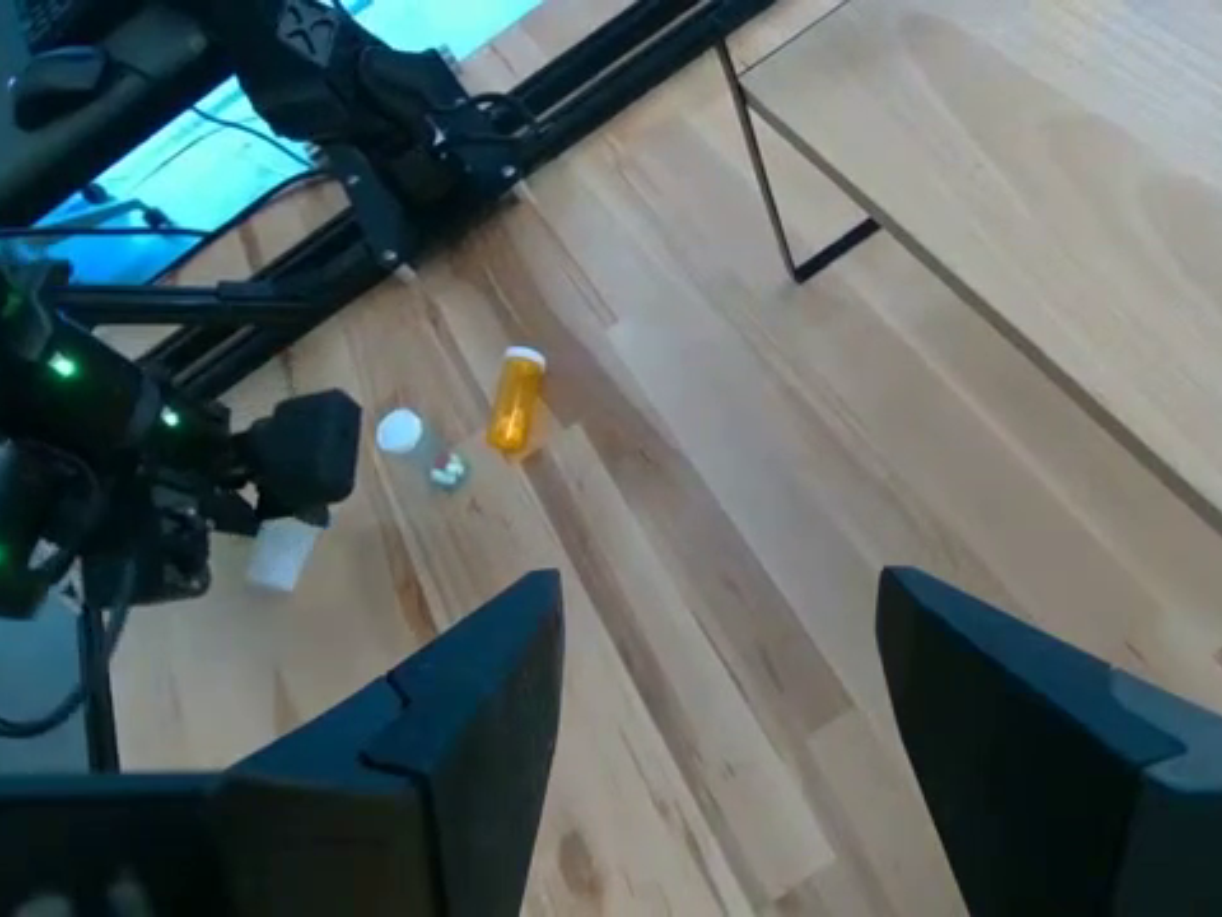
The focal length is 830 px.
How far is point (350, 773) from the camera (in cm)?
5.8
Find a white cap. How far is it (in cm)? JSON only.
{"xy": [398, 429], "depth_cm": 46.9}
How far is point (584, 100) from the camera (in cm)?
61.4
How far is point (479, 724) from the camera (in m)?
0.069
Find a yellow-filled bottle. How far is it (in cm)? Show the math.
Location: (523, 360)
Opposite edges: (503, 452), (529, 348)
Size in pixels = √((529 − 503)² + (452 − 348)²) = 107 px
True size ≈ 6.6 cm
Distance = focal length × true size ÷ size in pixels = 830 × 6.6 ÷ 107 = 51.2 cm
